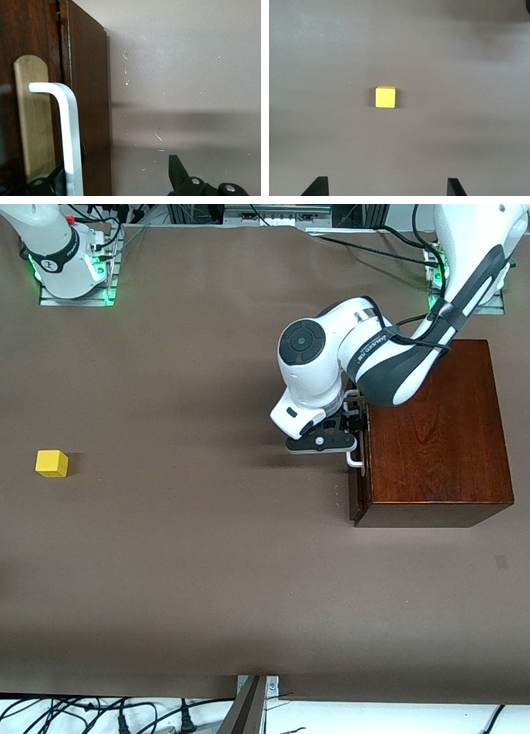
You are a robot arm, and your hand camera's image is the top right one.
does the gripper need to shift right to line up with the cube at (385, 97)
no
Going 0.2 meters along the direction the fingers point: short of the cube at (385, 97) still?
yes
